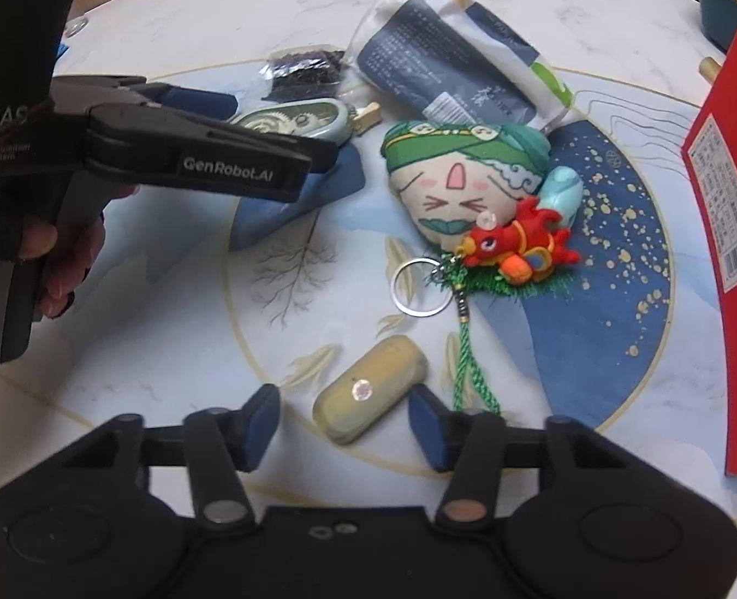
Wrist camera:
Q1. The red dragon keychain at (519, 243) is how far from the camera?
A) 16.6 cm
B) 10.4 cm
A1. A) 16.6 cm

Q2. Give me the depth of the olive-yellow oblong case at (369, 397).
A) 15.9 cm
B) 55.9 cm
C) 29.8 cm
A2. A) 15.9 cm

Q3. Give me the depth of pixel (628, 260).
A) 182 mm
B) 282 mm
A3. A) 182 mm

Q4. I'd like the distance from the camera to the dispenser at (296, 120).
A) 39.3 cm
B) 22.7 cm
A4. B) 22.7 cm

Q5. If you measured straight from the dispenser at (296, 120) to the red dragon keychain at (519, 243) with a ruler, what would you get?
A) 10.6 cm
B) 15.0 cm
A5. B) 15.0 cm

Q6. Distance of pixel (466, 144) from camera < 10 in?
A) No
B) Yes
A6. B) Yes

